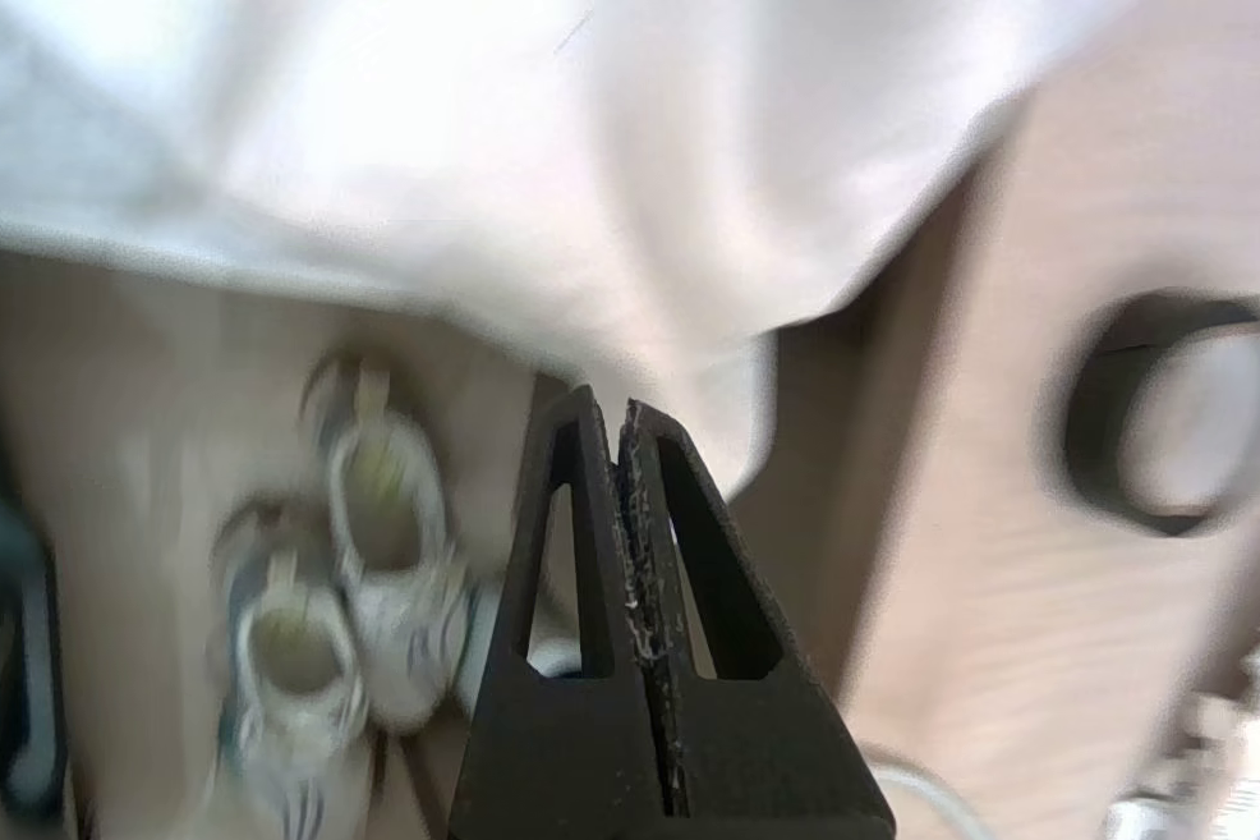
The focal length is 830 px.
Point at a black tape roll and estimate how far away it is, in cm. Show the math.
Position in the image: (1163, 324)
Opposite edges: (1138, 523), (1228, 298)
Size in pixels = √((1228 - 1138)² + (523 - 298)²) = 242 px
True size ≈ 5.3 cm
Depth = focal length · true size / size in pixels = 830 · 5.3 / 242 = 18.2 cm
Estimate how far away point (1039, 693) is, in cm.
22.0
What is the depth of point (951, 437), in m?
0.176
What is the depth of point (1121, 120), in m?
0.171
